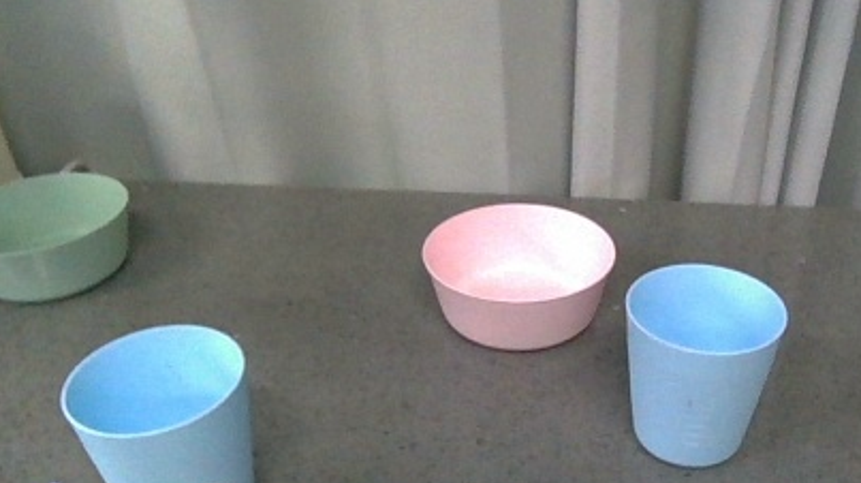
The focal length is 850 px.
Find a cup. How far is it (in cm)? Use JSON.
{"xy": [708, 325], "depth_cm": 45.8}
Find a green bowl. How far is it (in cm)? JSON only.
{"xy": [28, 261], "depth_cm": 55.6}
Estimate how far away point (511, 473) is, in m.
0.437
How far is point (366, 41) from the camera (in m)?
0.658
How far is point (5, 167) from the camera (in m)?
0.686
